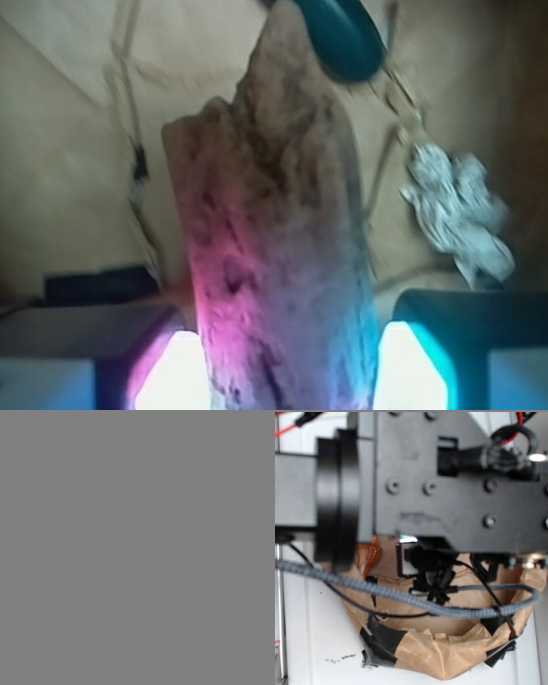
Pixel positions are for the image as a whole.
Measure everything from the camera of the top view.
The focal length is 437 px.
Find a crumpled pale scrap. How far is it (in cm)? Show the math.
Pixel: (460, 197)
Opposite edges: (422, 143), (499, 281)
Span in the image = √((499 − 422)² + (281 − 143)²) = 158 px
Physical span ≈ 6.2 cm
Depth = focal length × physical span / span in the image = 437 × 6.2 / 158 = 17.1 cm
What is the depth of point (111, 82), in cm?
16.4
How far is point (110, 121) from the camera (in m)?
0.168
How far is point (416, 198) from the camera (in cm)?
17.9
